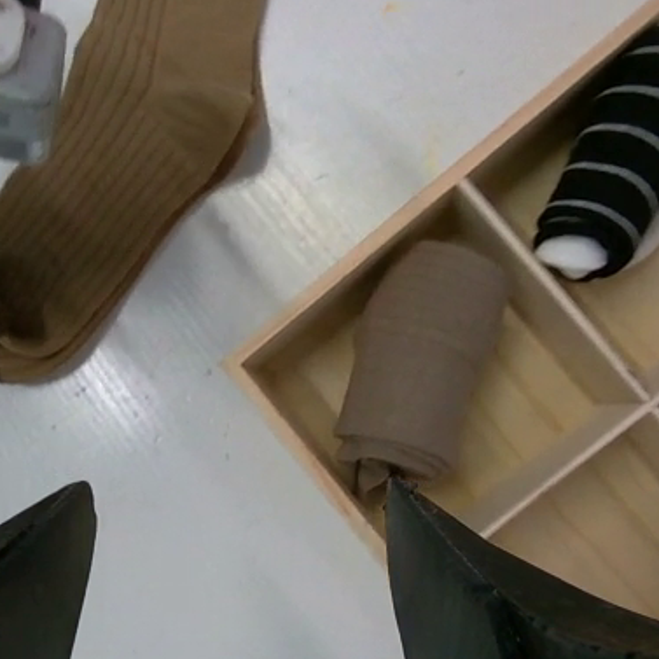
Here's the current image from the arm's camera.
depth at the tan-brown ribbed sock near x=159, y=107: 314 mm
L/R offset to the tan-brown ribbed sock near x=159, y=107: 43 mm left
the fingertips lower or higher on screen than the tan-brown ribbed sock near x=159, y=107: lower
